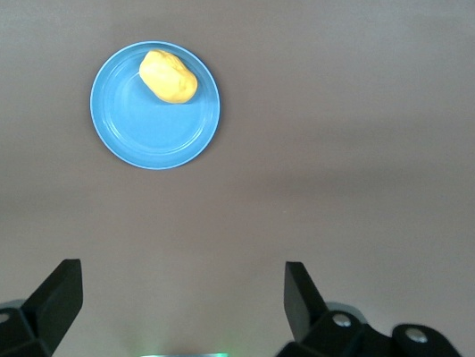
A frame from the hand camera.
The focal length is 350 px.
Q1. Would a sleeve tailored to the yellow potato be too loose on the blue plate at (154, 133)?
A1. No.

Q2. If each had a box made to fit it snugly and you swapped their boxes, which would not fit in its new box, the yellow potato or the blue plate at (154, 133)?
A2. The blue plate.

